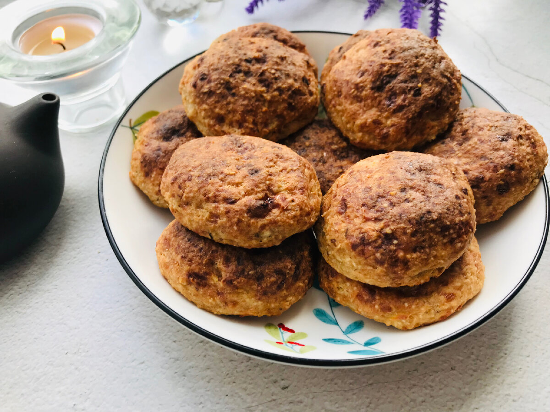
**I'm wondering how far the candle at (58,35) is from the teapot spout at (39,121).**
about 64 millimetres

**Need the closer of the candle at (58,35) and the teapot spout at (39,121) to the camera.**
the teapot spout

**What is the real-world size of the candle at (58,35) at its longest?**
about 41 millimetres

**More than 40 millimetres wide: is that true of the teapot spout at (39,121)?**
no

